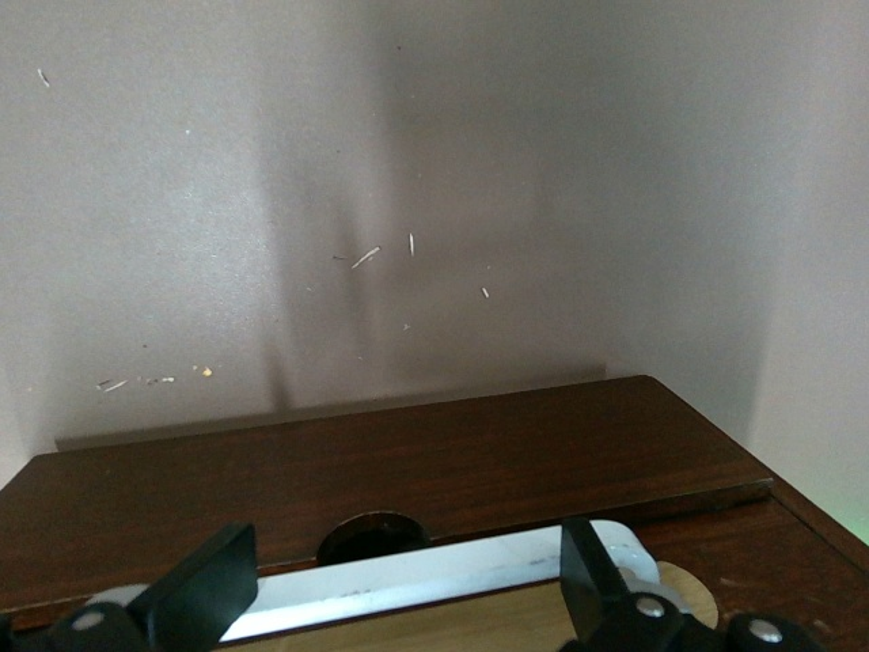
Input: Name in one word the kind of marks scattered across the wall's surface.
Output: Scratches
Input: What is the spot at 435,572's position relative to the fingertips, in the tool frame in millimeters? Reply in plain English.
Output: 9 mm right, 3 mm down and 18 mm back, relative to the hand.
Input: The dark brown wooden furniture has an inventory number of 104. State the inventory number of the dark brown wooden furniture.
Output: Inventory number 104
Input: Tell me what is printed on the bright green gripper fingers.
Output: The gripper fingers are black, with no visible print.
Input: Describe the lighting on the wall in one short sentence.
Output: The lighting is uneven, with a bright glare on the left and soft shadows toward the middle and right.
